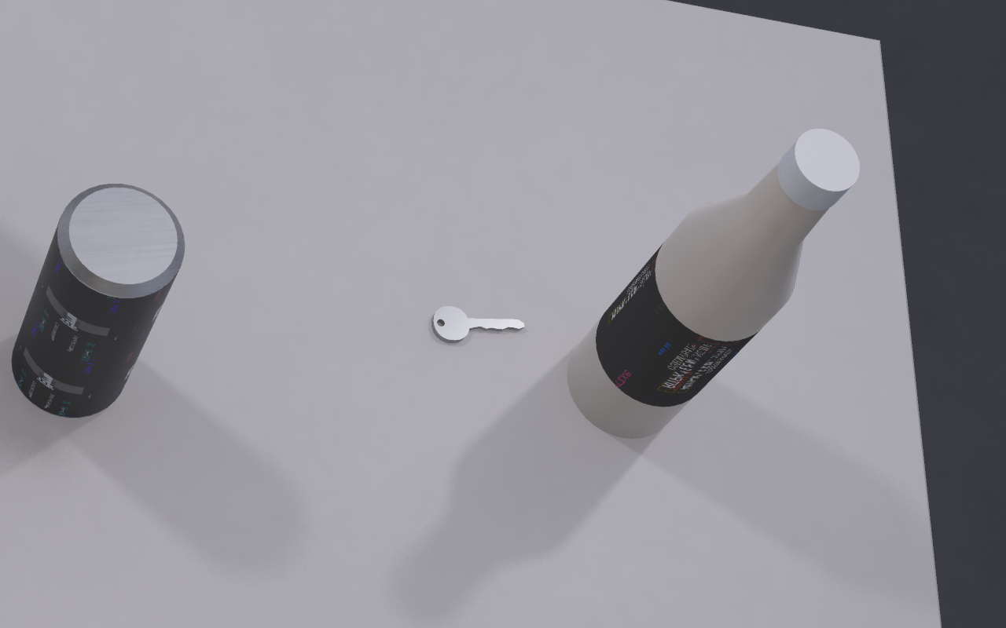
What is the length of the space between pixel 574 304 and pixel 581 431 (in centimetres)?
7.0

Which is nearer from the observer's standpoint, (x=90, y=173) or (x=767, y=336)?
(x=90, y=173)

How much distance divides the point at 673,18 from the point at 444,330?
0.253 m

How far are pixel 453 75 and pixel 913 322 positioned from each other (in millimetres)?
1024

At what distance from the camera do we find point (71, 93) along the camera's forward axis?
113.7 cm

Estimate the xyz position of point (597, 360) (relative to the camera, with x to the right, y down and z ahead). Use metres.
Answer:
(0.046, 0.023, 1.124)

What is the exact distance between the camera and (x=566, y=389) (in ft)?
3.794

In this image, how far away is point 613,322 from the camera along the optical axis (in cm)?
110.7

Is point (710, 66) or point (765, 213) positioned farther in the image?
point (710, 66)

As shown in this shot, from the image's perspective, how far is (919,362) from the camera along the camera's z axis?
6.990 feet

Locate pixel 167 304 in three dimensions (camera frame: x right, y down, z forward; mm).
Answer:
(-159, -5, 1104)

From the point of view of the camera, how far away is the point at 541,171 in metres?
1.209

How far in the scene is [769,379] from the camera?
1199mm

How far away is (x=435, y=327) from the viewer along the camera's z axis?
1.143m

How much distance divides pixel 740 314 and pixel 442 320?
0.571 ft

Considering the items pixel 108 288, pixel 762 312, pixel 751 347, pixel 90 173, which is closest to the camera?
pixel 108 288

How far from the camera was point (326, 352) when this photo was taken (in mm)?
1121
